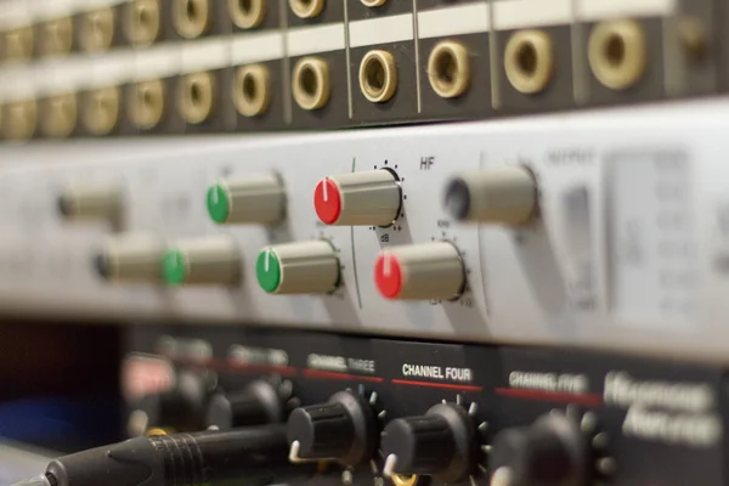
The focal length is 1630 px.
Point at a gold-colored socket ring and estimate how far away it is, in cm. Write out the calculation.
Position in the image: (617, 54)
Edge pixels: (615, 21), (620, 89)
Span in pixels = sqrt((620 - 615)**2 + (89 - 21)**2) = 68 px
Physical span ~ 1.3 cm
Depth = focal length * physical span / span in pixels = 1630 * 1.3 / 68 = 31.2 cm
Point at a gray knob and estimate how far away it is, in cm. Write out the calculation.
Position in the image: (493, 196)
Edge pixels: (446, 198), (536, 195)
Span in pixels = sqrt((536 - 446)**2 + (198 - 195)**2) = 90 px
Physical span ~ 1.8 cm
Depth = focal length * physical span / span in pixels = 1630 * 1.8 / 90 = 32.6 cm
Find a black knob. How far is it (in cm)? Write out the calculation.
Position in the image: (433, 444)
Edge pixels: (383, 447), (475, 440)
Span in pixels = sqrt((475 - 383)**2 + (447 - 440)**2) = 92 px
Physical span ~ 1.9 cm
Depth = focal length * physical span / span in pixels = 1630 * 1.9 / 92 = 33.7 cm
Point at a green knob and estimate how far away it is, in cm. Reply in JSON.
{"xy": [267, 270], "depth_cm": 36.3}
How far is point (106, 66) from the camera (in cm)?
45.3
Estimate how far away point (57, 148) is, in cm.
48.2
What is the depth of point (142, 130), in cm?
44.0
